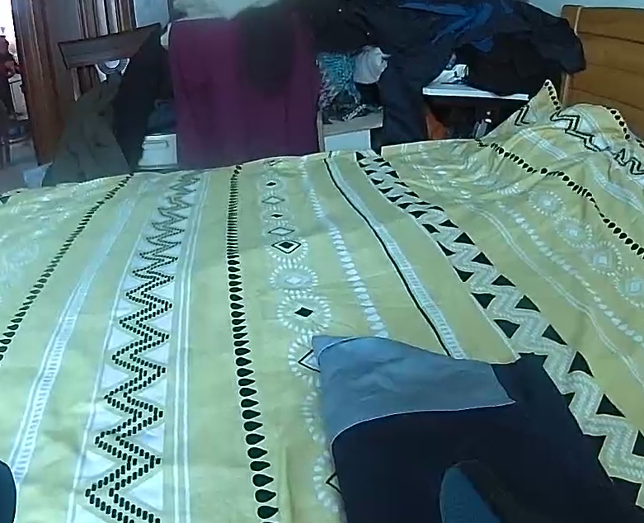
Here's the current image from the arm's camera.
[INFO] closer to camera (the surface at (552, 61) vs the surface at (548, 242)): the surface at (548, 242)
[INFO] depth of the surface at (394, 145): 1.586 meters
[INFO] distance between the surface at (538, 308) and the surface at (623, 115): 0.948 meters
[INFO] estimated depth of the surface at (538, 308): 0.732 meters
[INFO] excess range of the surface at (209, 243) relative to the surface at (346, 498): 0.509 meters
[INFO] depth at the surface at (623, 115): 1.279 meters
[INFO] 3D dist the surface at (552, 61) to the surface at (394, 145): 0.647 meters
